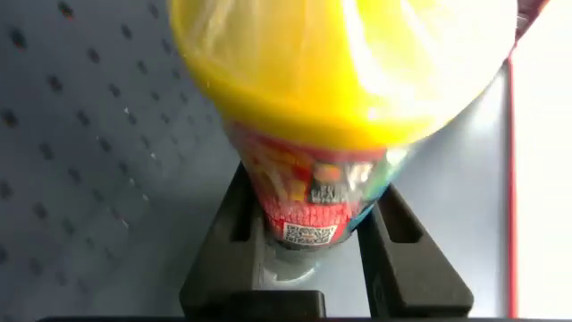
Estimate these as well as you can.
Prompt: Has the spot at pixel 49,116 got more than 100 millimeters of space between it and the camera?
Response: yep

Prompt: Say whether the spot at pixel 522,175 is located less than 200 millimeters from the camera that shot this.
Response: nope

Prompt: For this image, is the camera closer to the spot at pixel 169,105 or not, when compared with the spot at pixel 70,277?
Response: nope

